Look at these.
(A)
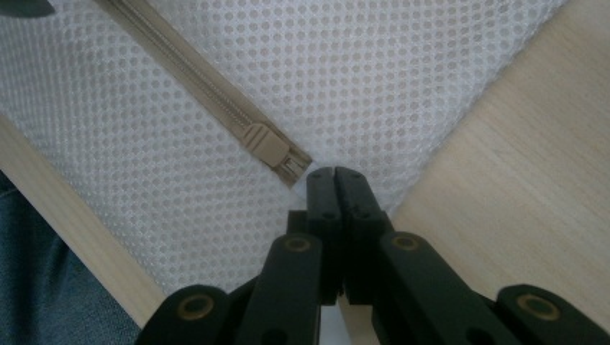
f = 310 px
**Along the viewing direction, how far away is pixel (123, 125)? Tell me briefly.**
Roughly 119 mm from the viewpoint.

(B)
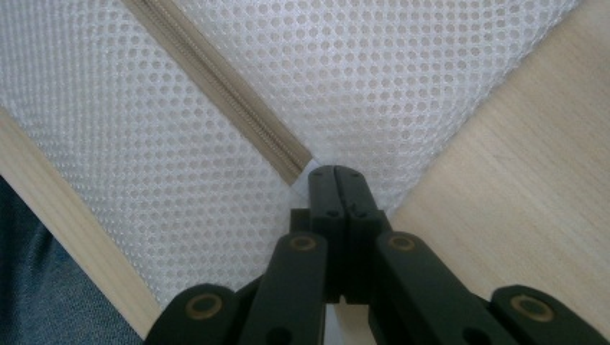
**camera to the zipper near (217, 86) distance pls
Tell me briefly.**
113 mm or so.

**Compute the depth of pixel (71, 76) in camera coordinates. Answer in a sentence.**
It's 118 mm away.

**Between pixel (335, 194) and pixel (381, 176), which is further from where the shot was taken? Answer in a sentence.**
Pixel (381, 176) is more distant.

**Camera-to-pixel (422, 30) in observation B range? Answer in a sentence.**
It's 106 mm away.

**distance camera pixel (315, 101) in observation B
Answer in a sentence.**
I'd say 108 mm.

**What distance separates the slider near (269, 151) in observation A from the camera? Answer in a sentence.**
The camera is 113 mm from the slider near (269, 151) in observation A.

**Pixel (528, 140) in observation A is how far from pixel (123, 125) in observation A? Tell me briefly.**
Roughly 147 mm in a straight line.

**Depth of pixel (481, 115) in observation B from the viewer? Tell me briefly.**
Somewhere near 108 mm.

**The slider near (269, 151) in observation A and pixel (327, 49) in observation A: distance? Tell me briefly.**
approx 42 mm

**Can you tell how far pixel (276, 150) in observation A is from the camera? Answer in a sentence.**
It's 113 mm away.

